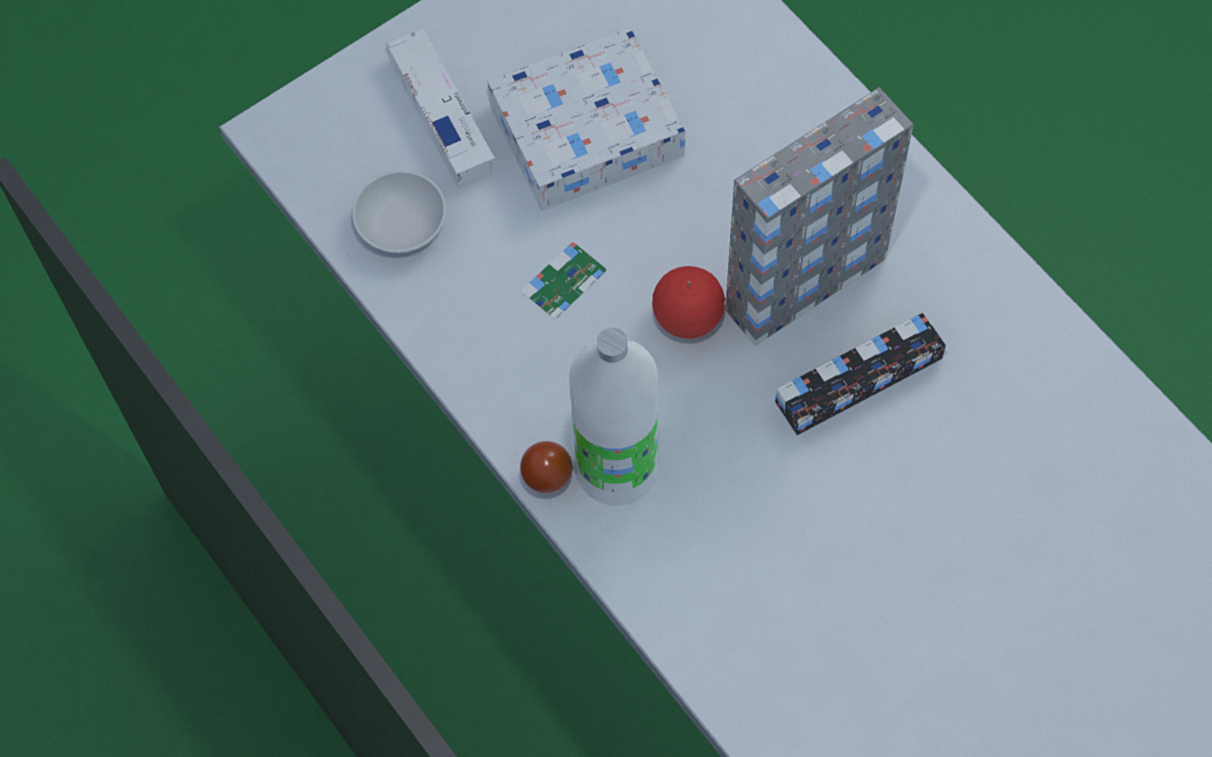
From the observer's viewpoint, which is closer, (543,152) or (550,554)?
(543,152)

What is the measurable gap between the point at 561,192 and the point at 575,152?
4.9 cm

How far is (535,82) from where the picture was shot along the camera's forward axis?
250.6 cm

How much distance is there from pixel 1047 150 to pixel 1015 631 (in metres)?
1.338

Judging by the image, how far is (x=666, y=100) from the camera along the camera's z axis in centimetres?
249.2

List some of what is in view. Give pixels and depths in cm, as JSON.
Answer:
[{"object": "card", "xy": [563, 280], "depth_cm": 245.8}, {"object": "box", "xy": [586, 118], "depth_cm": 248.4}]

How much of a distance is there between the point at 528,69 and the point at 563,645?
939mm

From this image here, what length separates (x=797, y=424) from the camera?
92.41 inches

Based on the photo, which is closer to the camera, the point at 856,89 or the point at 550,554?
the point at 856,89

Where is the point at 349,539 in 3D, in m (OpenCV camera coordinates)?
(-0.373, 0.235, 3.168)

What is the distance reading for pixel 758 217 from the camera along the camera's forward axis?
2.177 m

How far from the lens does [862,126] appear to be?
220.1cm

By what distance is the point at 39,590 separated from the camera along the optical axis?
10.314 feet

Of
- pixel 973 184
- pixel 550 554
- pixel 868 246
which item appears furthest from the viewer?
pixel 973 184

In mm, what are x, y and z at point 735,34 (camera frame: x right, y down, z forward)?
(154, -411, 2596)

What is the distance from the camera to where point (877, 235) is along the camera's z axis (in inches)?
93.85

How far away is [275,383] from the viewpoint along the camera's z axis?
129.06 inches

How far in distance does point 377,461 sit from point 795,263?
1.095 m
